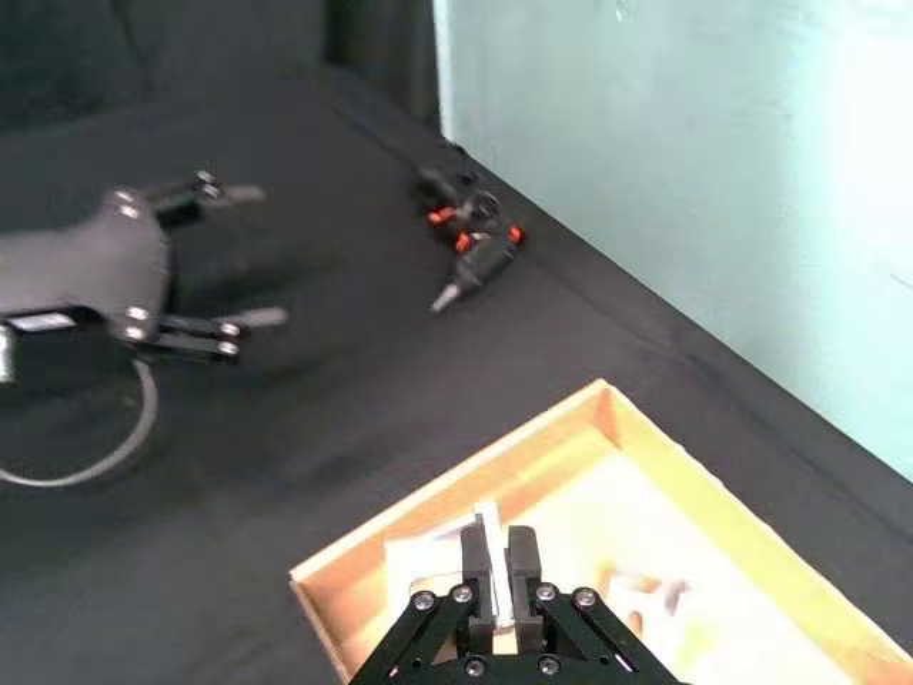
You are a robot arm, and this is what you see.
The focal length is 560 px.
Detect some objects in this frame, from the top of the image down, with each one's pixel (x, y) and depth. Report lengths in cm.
black orange power tool: [460, 210]; 44.6 cm
wooden box: [605, 493]; 32.8 cm

